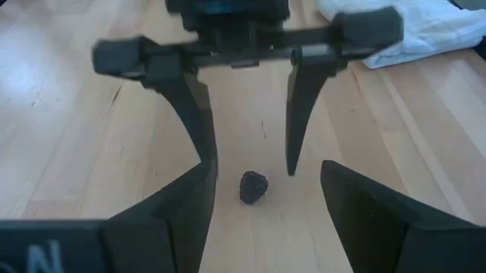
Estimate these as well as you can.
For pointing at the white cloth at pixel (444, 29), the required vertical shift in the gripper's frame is up.
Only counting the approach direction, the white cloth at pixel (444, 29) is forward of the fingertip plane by 23.5 cm.
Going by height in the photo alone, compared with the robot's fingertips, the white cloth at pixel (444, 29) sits higher.
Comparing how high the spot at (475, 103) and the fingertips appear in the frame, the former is higher.
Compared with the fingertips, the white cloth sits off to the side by 23.6 cm right.
